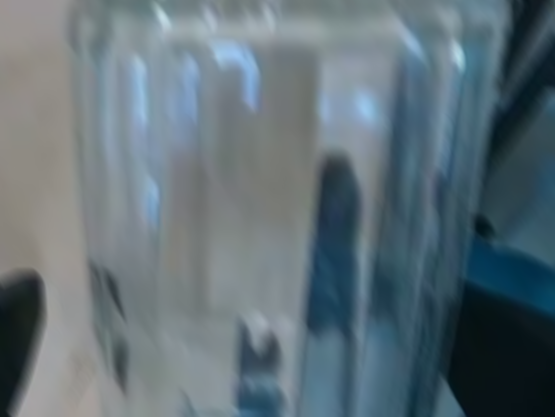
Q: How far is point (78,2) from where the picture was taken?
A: 9.5 cm.
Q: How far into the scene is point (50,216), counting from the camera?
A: 10.6 cm.
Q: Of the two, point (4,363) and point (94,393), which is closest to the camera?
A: Point (4,363).
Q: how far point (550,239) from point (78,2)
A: 139.6 cm.
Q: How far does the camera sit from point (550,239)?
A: 132.0 cm.
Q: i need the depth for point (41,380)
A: 11.8 cm.
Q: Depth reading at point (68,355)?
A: 11.9 cm.
